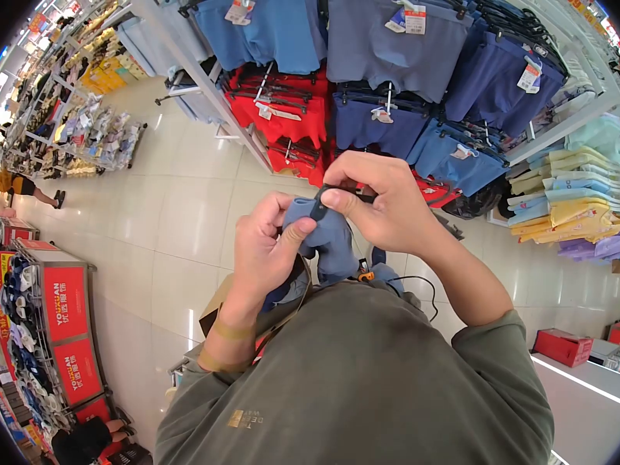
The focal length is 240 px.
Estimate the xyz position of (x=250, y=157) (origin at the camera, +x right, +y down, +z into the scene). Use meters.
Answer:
(-0.412, -0.513, 1.545)

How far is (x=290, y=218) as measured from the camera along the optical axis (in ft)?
0.799

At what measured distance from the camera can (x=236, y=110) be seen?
77.0 centimetres

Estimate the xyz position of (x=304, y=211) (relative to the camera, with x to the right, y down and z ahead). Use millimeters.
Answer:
(-5, -21, 240)

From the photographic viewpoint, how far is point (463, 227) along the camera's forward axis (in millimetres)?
1399

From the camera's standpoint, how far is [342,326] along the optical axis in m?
0.298

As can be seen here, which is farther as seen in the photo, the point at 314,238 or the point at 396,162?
the point at 314,238

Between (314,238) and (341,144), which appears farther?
(341,144)

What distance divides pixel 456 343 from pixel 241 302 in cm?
29.3

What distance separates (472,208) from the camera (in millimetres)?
1262

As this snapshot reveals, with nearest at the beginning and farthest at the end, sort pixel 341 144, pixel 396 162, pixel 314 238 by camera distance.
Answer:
pixel 396 162, pixel 314 238, pixel 341 144

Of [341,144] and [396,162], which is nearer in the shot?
[396,162]

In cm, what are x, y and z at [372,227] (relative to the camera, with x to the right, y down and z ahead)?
(5.4, -0.5, 20.4)

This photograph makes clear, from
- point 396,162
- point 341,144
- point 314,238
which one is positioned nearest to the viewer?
point 396,162

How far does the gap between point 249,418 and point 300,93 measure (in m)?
0.754

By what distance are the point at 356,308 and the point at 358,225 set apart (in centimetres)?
17.2

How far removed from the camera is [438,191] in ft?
3.416

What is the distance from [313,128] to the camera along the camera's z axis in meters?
0.767

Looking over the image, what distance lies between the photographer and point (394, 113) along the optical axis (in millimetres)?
671

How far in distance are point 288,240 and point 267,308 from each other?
491mm

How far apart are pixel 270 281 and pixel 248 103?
0.693 meters

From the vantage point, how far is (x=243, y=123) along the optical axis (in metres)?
0.868

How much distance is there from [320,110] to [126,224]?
6.613 ft
